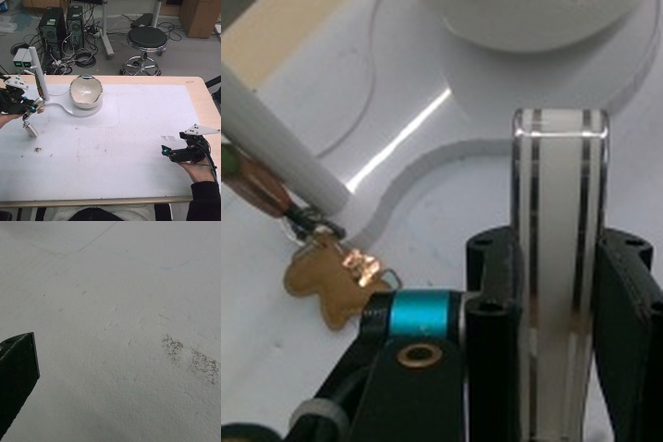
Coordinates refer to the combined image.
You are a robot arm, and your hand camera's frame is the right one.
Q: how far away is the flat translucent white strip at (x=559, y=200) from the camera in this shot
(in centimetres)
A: 9.1 cm.
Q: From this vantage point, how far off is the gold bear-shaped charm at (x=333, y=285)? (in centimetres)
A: 26.3 cm.
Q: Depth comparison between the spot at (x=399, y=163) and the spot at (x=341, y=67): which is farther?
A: The spot at (x=341, y=67).
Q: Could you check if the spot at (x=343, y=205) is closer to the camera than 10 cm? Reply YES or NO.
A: NO.
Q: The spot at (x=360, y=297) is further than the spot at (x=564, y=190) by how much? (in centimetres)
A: 17.2 cm.
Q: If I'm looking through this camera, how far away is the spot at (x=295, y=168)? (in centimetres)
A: 24.2 cm.
